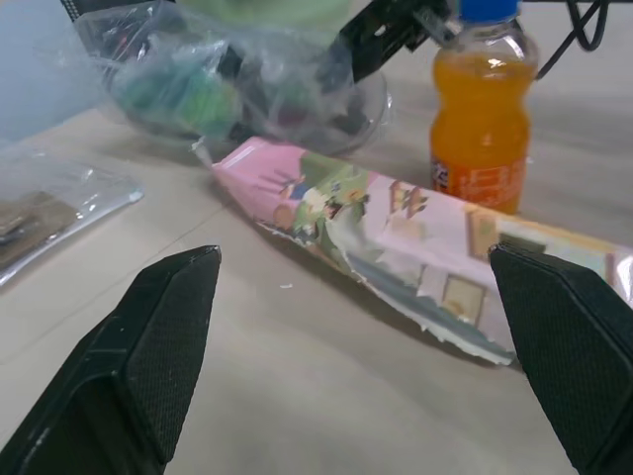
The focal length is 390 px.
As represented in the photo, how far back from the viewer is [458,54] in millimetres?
200

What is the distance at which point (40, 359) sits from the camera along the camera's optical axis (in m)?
0.238

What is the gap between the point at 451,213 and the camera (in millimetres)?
200

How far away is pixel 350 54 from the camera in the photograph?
27.5 cm

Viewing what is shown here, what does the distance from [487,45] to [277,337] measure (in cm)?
19.1

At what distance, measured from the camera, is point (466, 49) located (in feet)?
0.645

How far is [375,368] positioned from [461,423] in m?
0.048

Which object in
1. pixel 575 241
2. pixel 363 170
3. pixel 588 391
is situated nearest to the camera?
pixel 588 391

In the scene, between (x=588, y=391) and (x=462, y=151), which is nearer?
(x=588, y=391)

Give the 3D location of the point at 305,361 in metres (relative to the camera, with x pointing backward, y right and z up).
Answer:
(-0.212, -0.007, -0.067)

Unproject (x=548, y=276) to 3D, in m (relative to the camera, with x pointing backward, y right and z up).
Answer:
(-0.074, 0.044, -0.007)

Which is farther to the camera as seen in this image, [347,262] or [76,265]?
[76,265]

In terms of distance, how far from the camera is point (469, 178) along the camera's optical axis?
234mm

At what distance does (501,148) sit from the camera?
221 millimetres

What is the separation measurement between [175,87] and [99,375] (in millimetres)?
295

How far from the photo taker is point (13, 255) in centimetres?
29.9

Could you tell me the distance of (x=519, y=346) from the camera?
0.087m

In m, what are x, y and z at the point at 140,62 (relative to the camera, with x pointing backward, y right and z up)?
(-0.310, -0.141, 0.141)

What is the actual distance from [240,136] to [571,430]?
0.288 meters

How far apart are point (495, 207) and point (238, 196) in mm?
176

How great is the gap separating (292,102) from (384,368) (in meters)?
0.196

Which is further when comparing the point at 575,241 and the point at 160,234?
the point at 160,234

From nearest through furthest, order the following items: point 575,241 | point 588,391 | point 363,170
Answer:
point 588,391, point 575,241, point 363,170
